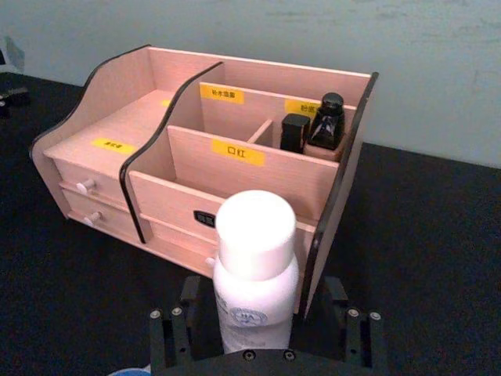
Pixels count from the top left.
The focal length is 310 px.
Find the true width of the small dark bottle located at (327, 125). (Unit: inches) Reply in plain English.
The width of the small dark bottle located at (327, 125) is 0.9 in.
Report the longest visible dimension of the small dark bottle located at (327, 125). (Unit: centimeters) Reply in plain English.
At full length, the small dark bottle located at (327, 125) measures close to 4.1 cm.
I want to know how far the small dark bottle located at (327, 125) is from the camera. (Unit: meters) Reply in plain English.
The distance from the camera to the small dark bottle located at (327, 125) is 0.238 m.
